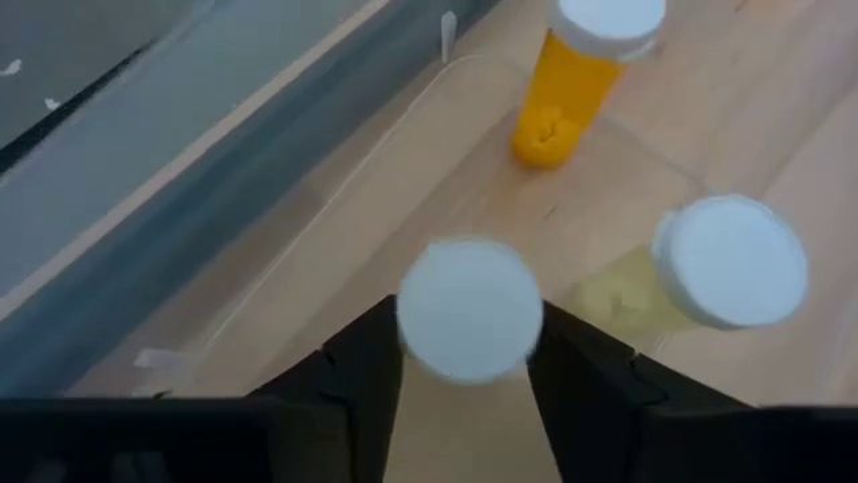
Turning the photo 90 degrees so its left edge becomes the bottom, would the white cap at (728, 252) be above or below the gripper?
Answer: Above.
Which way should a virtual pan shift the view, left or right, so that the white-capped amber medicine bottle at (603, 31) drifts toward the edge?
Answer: Left.
